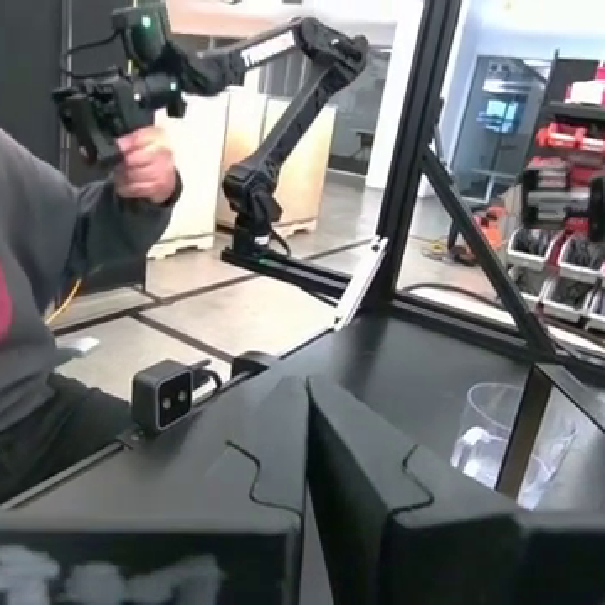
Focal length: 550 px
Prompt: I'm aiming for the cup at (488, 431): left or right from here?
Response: right

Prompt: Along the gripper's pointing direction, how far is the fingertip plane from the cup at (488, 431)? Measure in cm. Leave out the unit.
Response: 21.1

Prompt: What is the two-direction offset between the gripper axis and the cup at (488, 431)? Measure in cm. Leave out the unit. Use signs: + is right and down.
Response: (14.8, 14.8)

